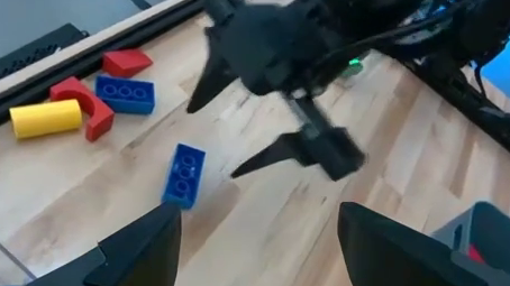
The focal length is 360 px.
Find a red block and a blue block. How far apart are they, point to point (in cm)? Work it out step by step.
Red block: pixel (70, 90), depth ≈ 36.6 cm
Blue block: pixel (187, 164), depth ≈ 38.5 cm
Offset in the image plane ≈ 13.9 cm
Depth offset = 38.5 - 36.6 = 1.9 cm
Total distance = sqrt(offset in the image plane^2 + depth offset^2) = sqrt(13.9^2 + 1.9^2) = 14.0 cm
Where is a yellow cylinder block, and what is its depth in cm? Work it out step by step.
Location: (52, 118)
Opposite edges: (44, 104), (48, 133)
Apparent size = sqrt((48 - 44)^2 + (133 - 104)^2) = 29 px
True size ≈ 2.8 cm
Depth = focal length * true size / apparent size = 360 * 2.8 / 29 = 34.8 cm
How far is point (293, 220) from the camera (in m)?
0.42
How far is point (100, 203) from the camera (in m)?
0.35
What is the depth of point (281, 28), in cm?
23.7
